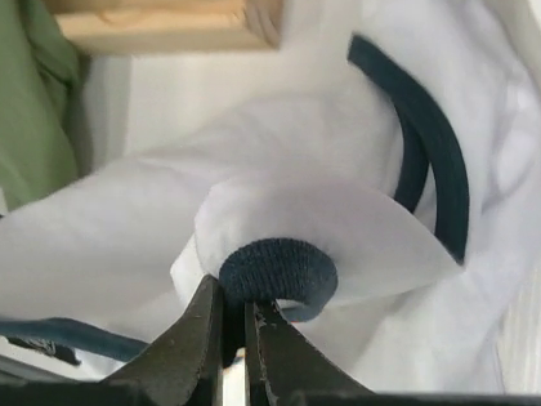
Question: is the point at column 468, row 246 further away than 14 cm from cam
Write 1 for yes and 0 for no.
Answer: 1

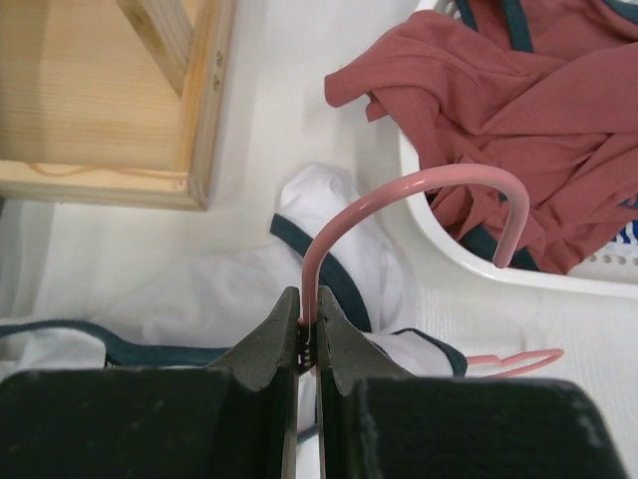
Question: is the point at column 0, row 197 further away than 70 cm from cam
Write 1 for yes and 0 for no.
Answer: 0

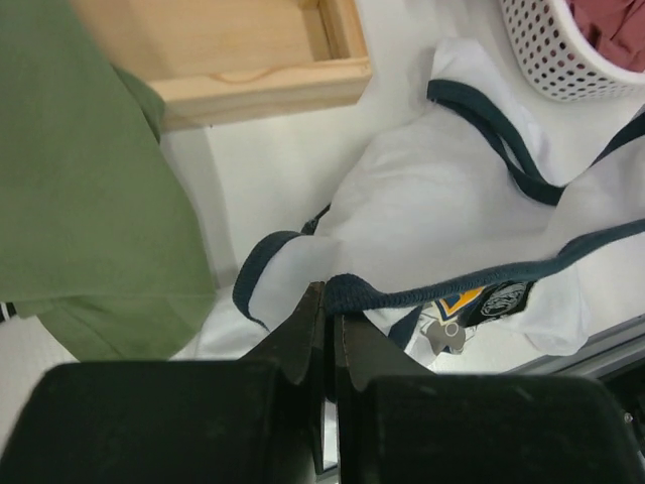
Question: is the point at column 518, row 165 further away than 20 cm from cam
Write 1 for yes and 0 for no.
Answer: 1

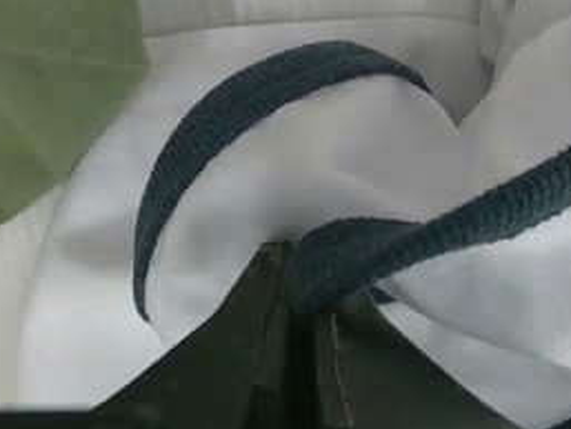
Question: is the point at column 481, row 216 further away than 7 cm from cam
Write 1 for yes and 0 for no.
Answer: 1

